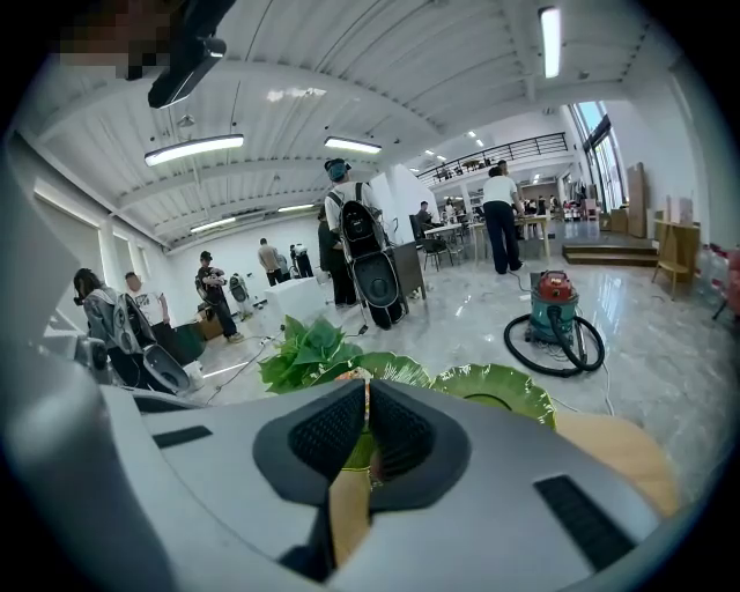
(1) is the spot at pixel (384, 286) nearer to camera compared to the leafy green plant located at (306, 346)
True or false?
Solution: false
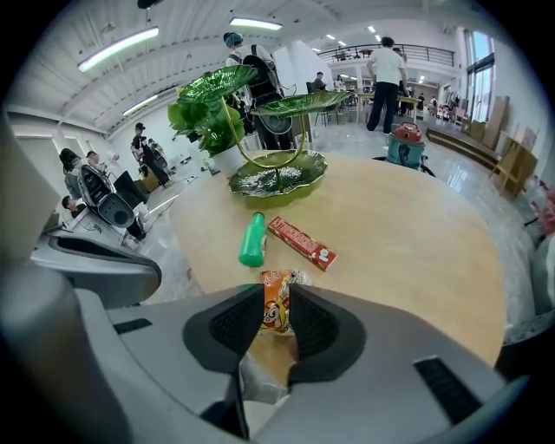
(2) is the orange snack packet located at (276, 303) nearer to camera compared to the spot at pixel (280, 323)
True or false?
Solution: false
